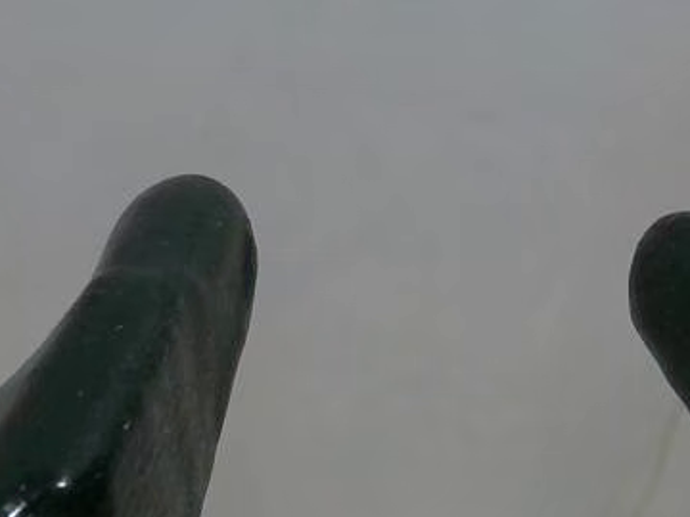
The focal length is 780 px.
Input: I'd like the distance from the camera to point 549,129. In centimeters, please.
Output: It's about 37.8 cm away.
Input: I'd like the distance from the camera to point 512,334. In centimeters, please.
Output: It's about 45.7 cm away.
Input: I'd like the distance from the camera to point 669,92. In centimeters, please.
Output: It's about 37.0 cm away.
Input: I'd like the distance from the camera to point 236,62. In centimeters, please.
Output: It's about 34.4 cm away.
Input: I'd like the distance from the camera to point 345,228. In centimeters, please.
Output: It's about 40.5 cm away.
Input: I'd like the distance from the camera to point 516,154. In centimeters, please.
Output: It's about 38.5 cm away.
